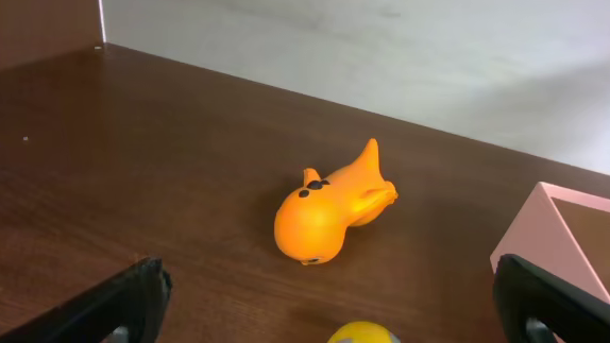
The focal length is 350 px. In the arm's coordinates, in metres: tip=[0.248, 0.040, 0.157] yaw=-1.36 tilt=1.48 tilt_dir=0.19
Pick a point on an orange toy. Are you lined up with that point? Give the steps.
Orange toy: pixel (338, 203)
Where the gripper would land if it went straight down: below the picture
Error right in the picture ≈ 0.028 m
Error up in the picture ≈ 0.168 m
Picture right, in the arm's axes = (cos(yaw), sin(yaw)) = (cos(-1.36), sin(-1.36)) = (0.209, -0.978)
Picture up, in the arm's axes = (-sin(yaw), cos(yaw)) = (0.978, 0.209)
Move = error right · picture right + error up · picture up = 0.028 · (0.209, -0.978) + 0.168 · (0.978, 0.209) = (0.170, 0.008) m
Target = tip + move = (0.248, 0.040) + (0.170, 0.008) = (0.418, 0.048) m
Length of the move = √(0.170² + 0.008²) = 0.170 m
Lined up (within 0.02 m)? 0.170 ≥ 0.02, so no
